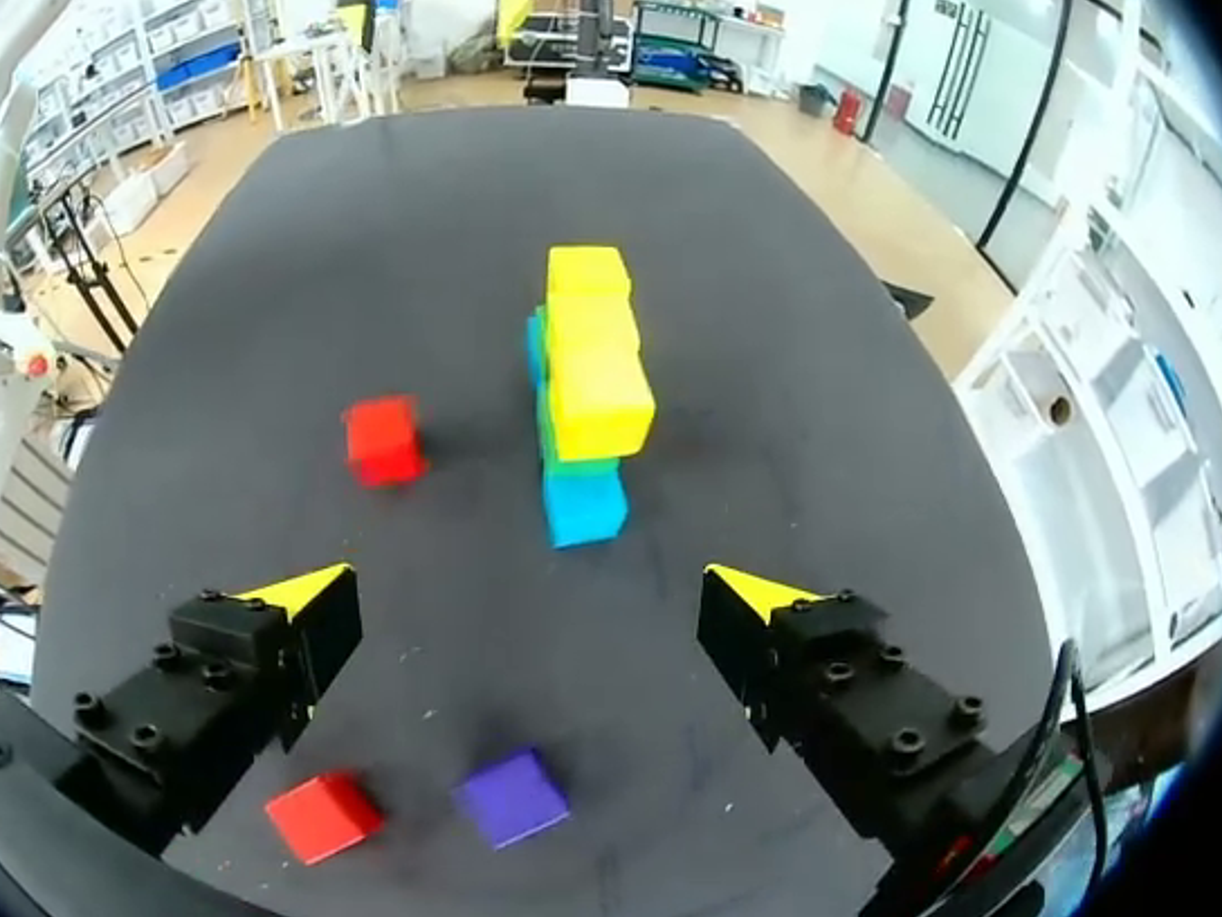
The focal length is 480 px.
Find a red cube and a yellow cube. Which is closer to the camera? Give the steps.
Red cube: at (385, 457), depth ≈ 21.1 cm
Yellow cube: at (605, 405), depth ≈ 15.2 cm
Compare the depths: 15.2 < 21.1
Closer: yellow cube
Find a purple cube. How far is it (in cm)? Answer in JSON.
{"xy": [511, 799], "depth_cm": 12.1}
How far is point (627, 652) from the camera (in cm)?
18.3
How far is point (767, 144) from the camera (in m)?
2.618
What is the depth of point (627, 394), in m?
0.154
